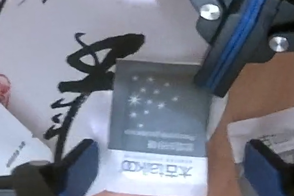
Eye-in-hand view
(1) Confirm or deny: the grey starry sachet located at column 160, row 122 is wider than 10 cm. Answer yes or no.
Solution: No.
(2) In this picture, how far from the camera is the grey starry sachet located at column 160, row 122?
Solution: 18.1 cm.
